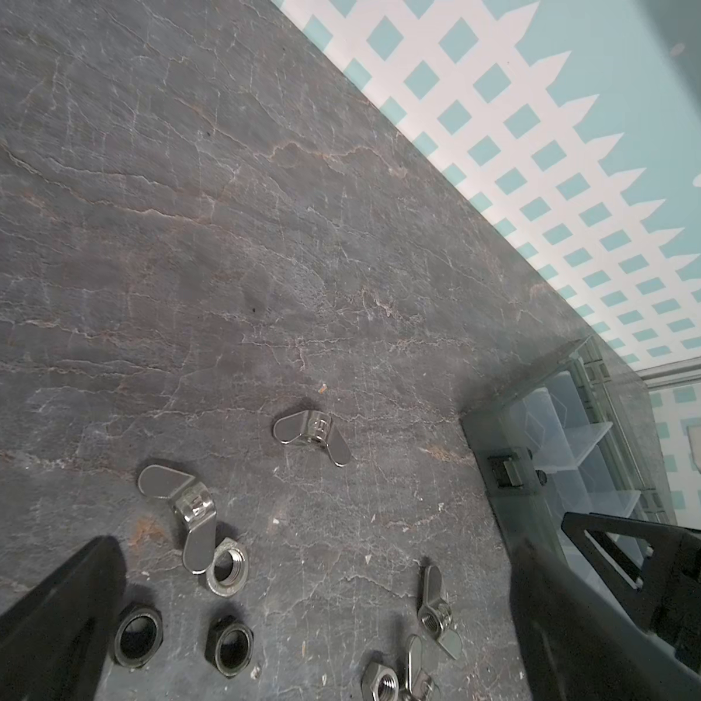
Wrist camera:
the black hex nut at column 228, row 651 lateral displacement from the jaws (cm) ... 4.1 to the left
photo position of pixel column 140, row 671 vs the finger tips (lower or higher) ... lower
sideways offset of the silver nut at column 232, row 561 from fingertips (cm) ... 4.2 to the left
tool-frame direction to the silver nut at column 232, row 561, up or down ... down
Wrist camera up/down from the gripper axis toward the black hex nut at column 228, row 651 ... down
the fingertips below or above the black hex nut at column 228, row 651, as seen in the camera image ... above
